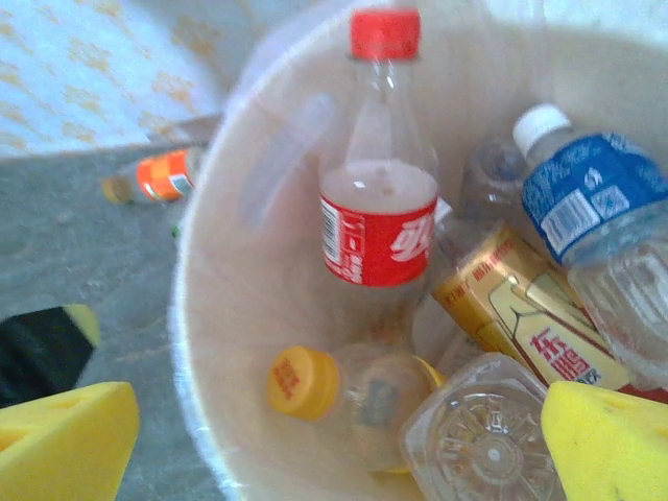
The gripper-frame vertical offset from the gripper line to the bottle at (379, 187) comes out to 1 cm up.
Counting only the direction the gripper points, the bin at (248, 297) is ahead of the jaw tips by 10 cm.
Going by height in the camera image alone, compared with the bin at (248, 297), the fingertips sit lower.
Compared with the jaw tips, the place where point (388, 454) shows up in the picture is lower.
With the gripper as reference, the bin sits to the left.
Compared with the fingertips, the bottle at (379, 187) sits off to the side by 2 cm right.
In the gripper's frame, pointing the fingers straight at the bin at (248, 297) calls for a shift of 4 cm left and 4 cm down.
